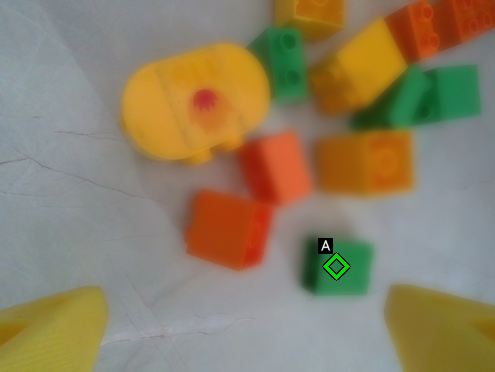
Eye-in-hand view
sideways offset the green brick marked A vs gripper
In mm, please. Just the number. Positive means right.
53
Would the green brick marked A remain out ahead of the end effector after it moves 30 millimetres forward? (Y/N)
Y
